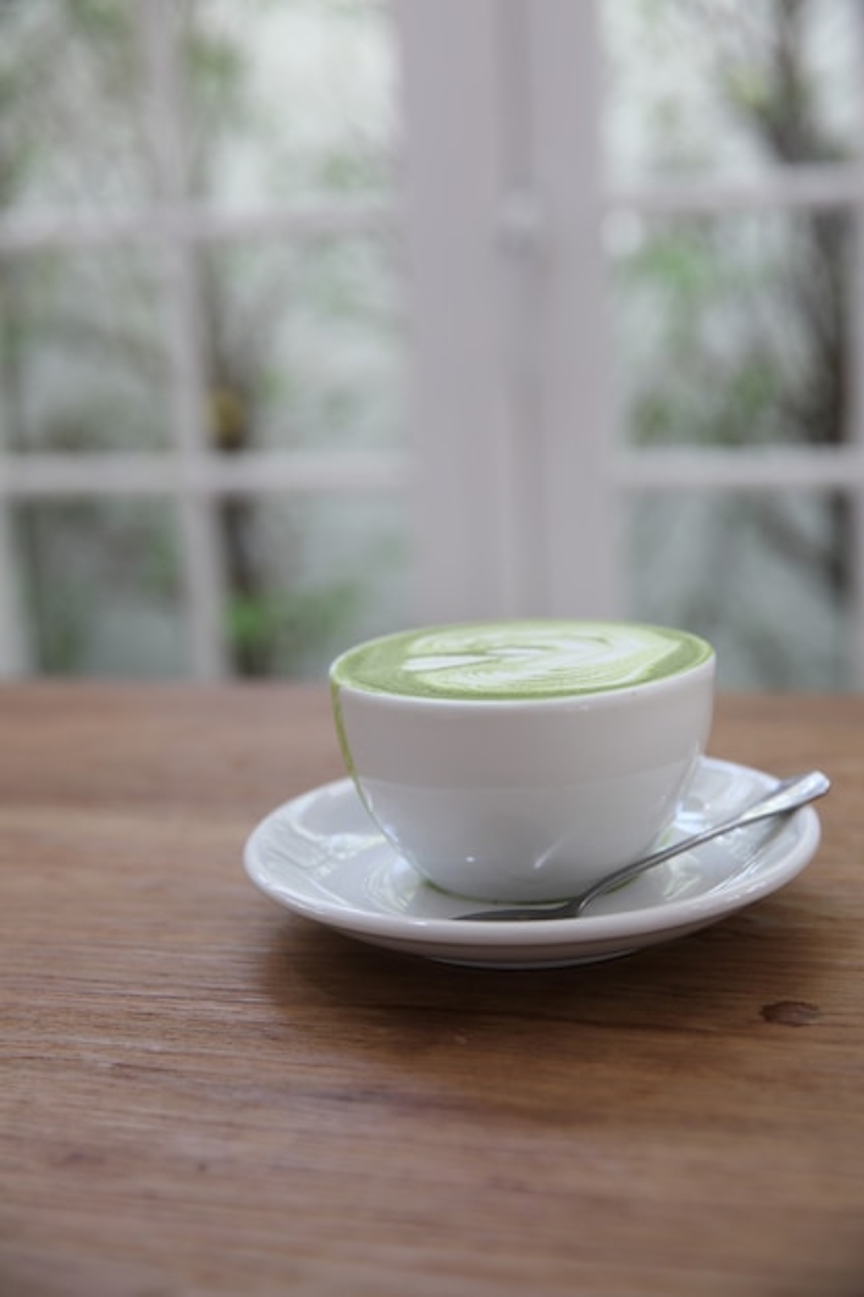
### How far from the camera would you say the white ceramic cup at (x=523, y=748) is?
Estimated at 59.0 cm.

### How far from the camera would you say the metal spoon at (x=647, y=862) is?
Estimated at 62.0 cm.

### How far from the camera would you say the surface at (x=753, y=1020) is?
Estimated at 57.0 cm.

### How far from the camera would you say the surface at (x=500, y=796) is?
Estimated at 59.5 cm.

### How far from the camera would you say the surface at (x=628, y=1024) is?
Estimated at 57.0 cm.

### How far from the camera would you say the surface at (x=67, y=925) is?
Estimated at 66.2 cm.

